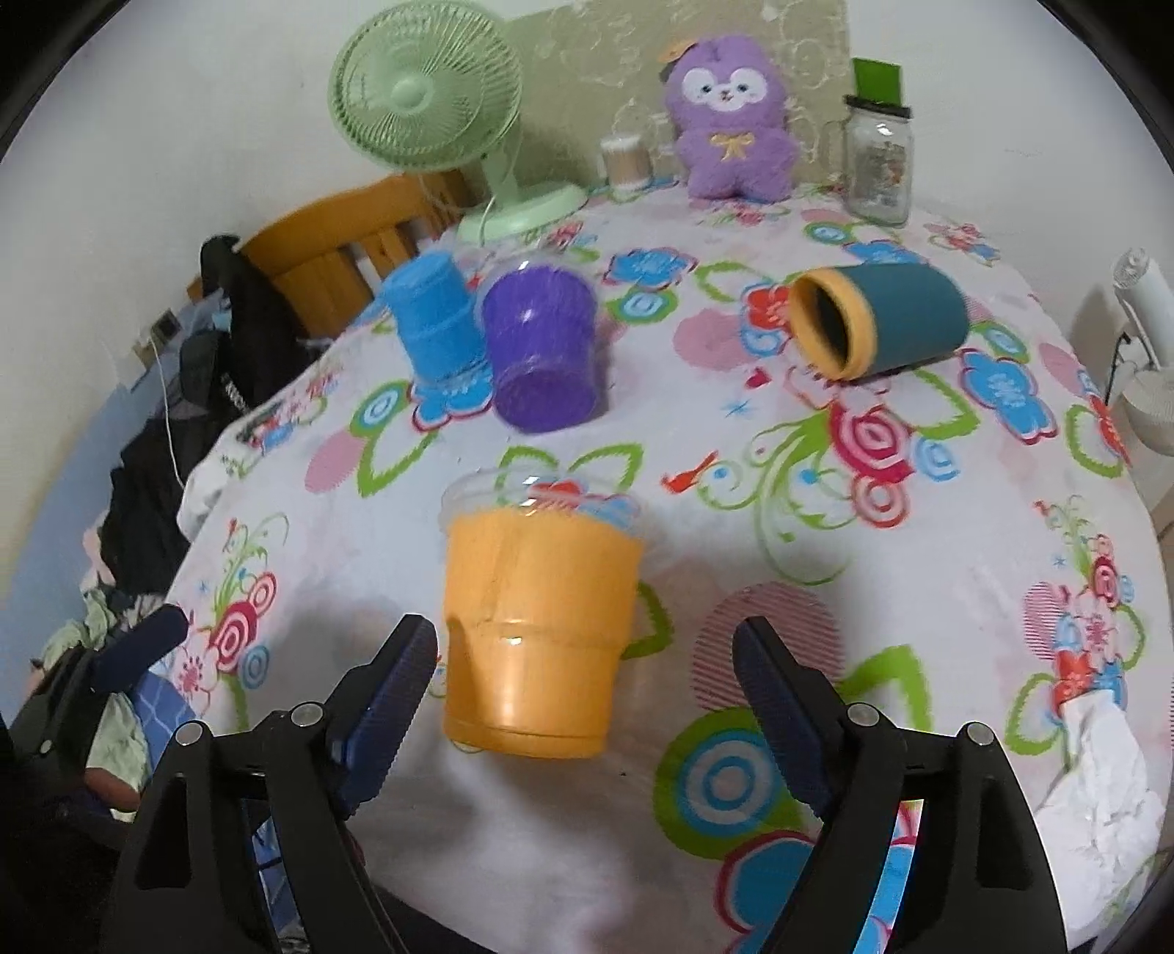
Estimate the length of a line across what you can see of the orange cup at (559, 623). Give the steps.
Physical span ≈ 5.8 cm
Endpoints: (443, 613), (633, 630)
Apparent span = √((633 − 443)² + (630 − 613)²) = 191 px
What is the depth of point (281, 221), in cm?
61.0
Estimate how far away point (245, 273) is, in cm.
65.2
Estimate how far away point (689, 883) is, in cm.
10.8
